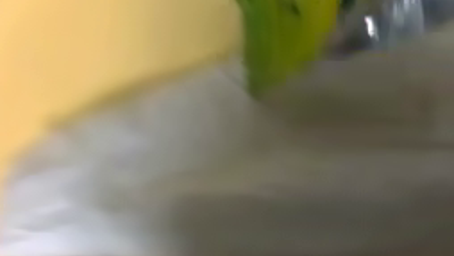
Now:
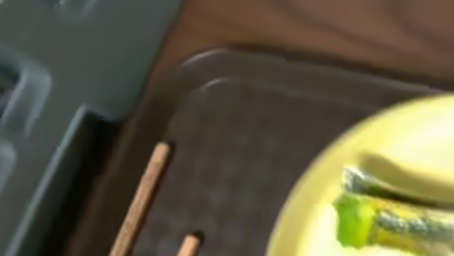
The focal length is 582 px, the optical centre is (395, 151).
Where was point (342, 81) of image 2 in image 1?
out of view
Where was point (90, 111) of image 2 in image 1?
out of view
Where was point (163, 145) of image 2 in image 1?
out of view
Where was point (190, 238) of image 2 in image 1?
out of view
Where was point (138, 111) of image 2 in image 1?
out of view
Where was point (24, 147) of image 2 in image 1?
out of view
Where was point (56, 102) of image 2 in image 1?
out of view
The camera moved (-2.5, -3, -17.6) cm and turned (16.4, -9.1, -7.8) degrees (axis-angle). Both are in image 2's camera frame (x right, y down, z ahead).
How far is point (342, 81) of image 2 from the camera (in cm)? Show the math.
Match in image 1: out of view, so can't triangulate
Depth by eye ~ 32.2 cm
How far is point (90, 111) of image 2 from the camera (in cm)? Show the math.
Match in image 1: out of view, so can't triangulate
Depth by eye ~ 32.2 cm
